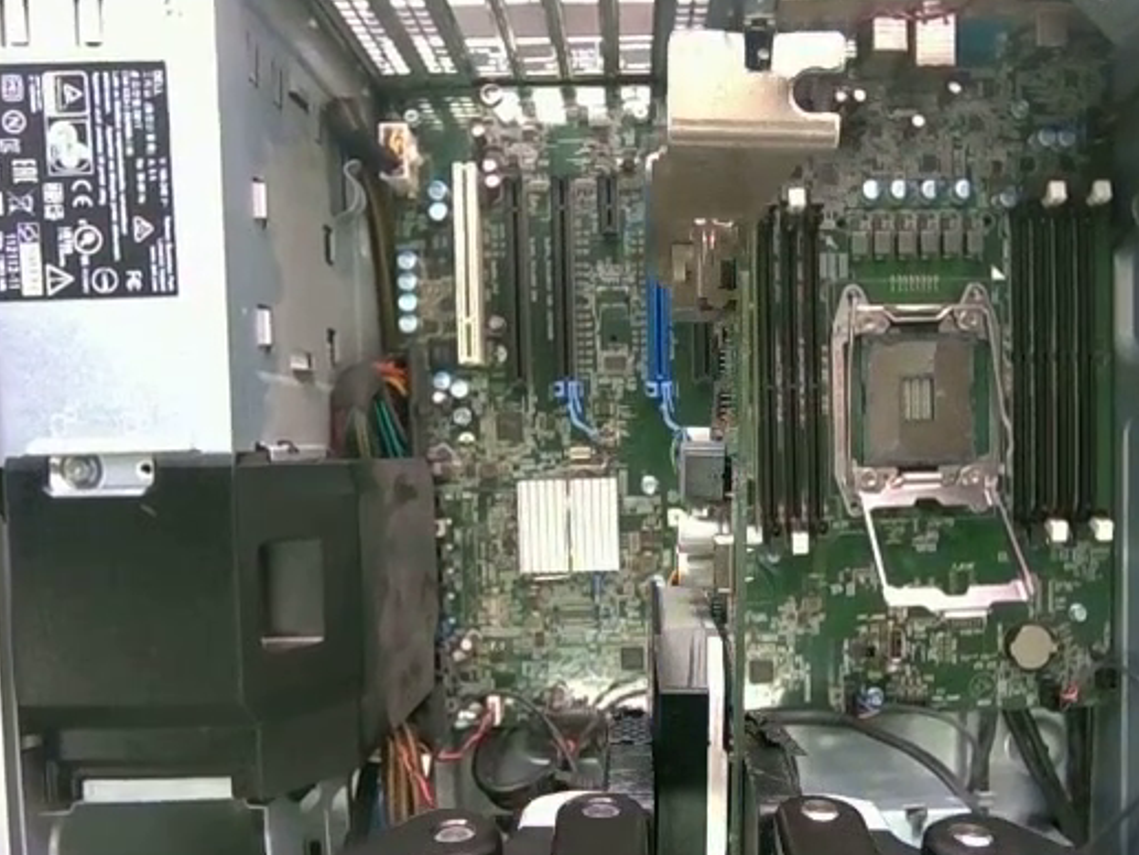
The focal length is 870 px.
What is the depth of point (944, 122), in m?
0.385
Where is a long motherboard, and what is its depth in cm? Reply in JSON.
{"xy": [910, 316], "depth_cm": 38.5}
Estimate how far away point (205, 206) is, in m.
0.238
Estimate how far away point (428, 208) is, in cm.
38.0
